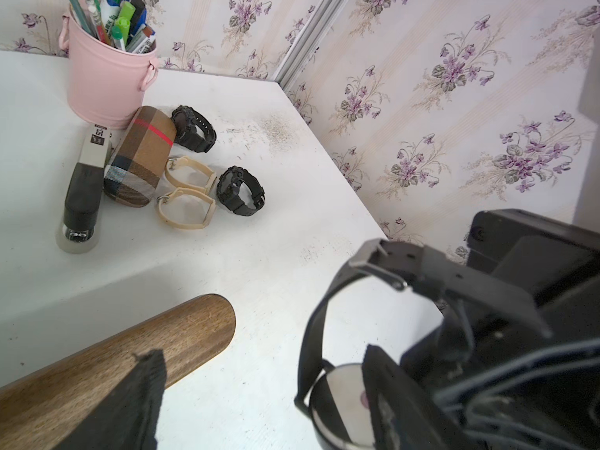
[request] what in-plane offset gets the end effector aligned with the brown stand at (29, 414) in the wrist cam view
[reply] left by 133 millimetres and down by 74 millimetres
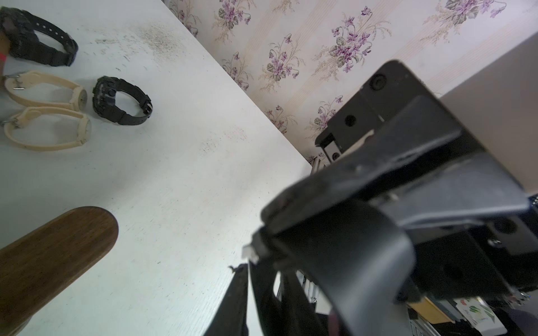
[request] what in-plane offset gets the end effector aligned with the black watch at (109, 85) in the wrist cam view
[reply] left by 232 millimetres and up by 61 millimetres
